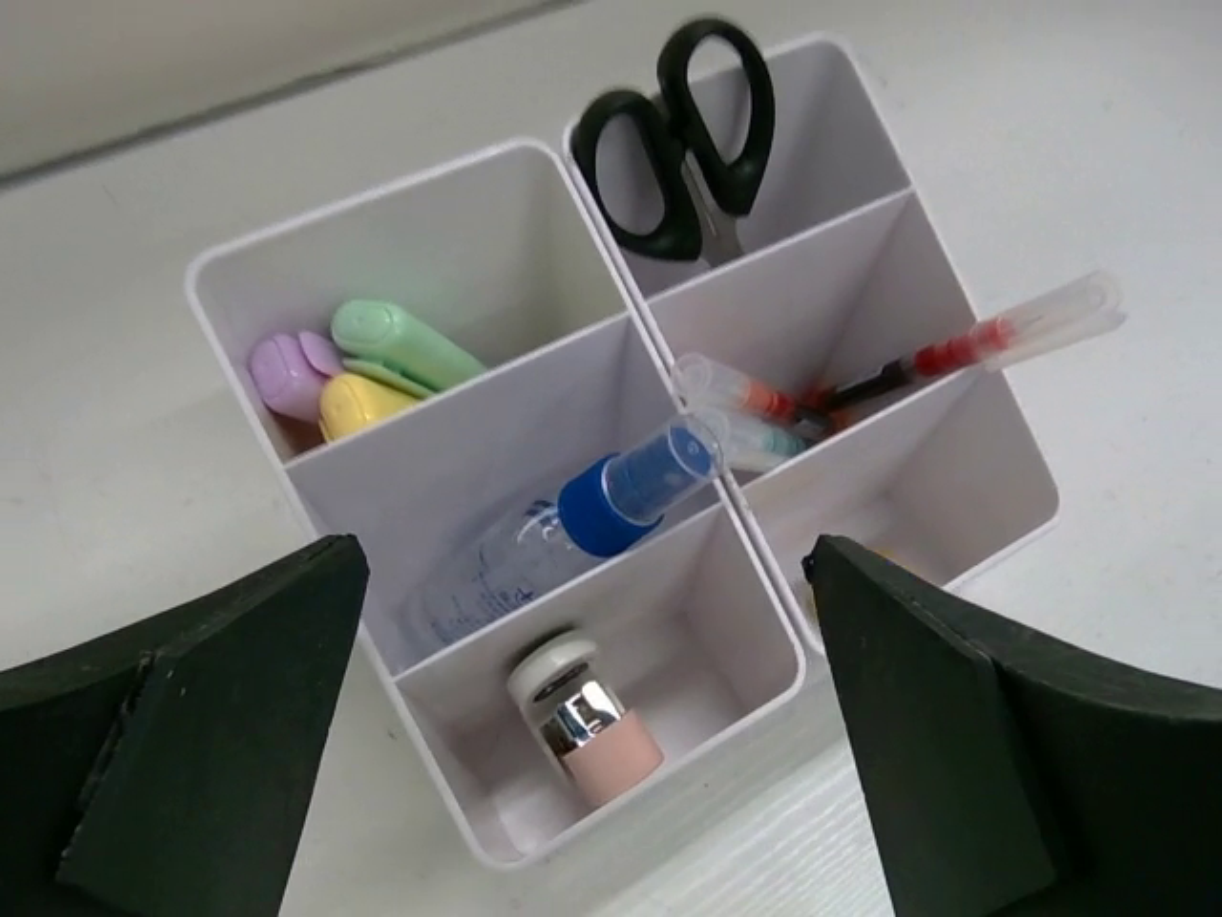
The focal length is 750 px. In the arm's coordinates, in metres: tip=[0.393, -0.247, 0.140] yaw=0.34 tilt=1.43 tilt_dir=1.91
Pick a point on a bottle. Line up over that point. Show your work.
Bottle: at (541, 545)
Where the gripper would land: (590, 646)
Offset right in the picture ≈ -0.014 m
Offset up in the picture ≈ 0.022 m
Picture right, in the arm's axes = (cos(yaw), sin(yaw)) = (cos(0.34), sin(0.34)) = (0.943, 0.333)
Picture up, in the arm's axes = (-sin(yaw), cos(yaw)) = (-0.333, 0.943)
Move = offset right * picture right + offset up * picture up = -0.014 * (0.943, 0.333) + 0.022 * (-0.333, 0.943) = (-0.021, 0.016) m
Goal = tip + move = (0.393, -0.247) + (-0.021, 0.016) = (0.372, -0.231) m
Distance to move = sqrt((-0.021)^2 + 0.016^2) = 0.026 m
Lined up to begin with (within 0.02 m)? 0.026 >= 0.02, so no
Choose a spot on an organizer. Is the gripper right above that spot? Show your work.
Organizer: at (489, 243)
Where the gripper would land: (590, 646)
Offset right in the picture ≈ -0.028 m
Offset up in the picture ≈ 0.097 m
Picture right, in the arm's axes = (cos(yaw), sin(yaw)) = (cos(0.34), sin(0.34)) = (0.943, 0.333)
Picture up, in the arm's axes = (-sin(yaw), cos(yaw)) = (-0.333, 0.943)
Move = offset right * picture right + offset up * picture up = -0.028 * (0.943, 0.333) + 0.097 * (-0.333, 0.943) = (-0.059, 0.082) m
Goal = tip + move = (0.393, -0.247) + (-0.059, 0.082) = (0.334, -0.165) m
Distance to move = sqrt((-0.059)^2 + 0.082^2) = 0.101 m
Lined up (within 0.02 m)? 0.101 >= 0.02, so no
